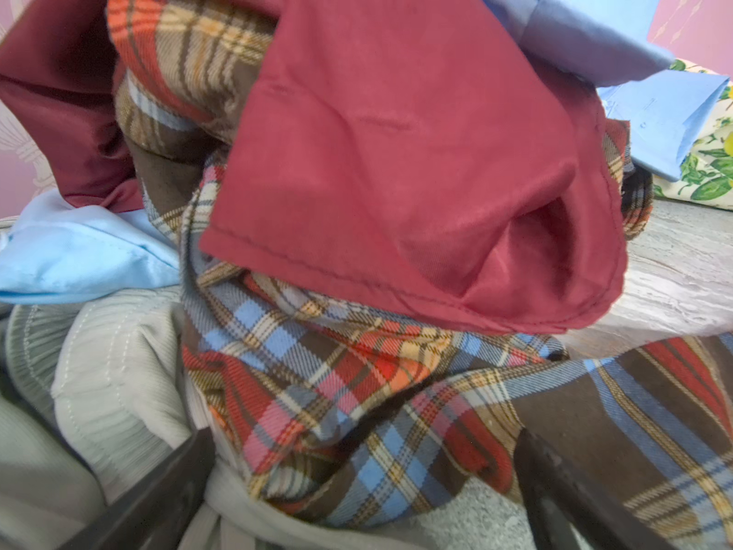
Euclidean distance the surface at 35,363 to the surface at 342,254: 0.172 m
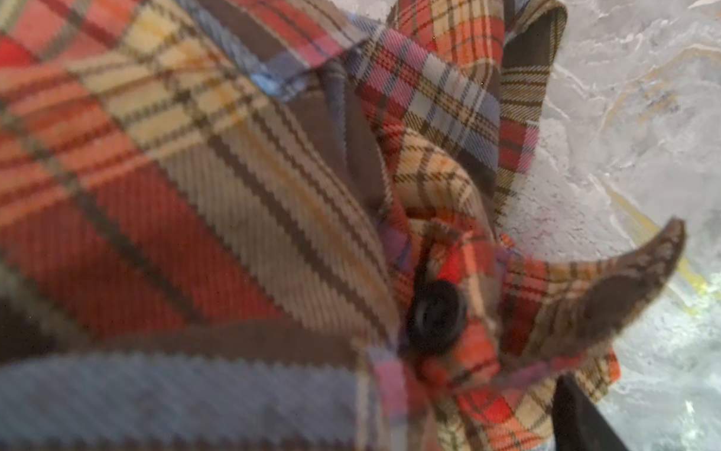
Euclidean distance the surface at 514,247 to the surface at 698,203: 0.070 m
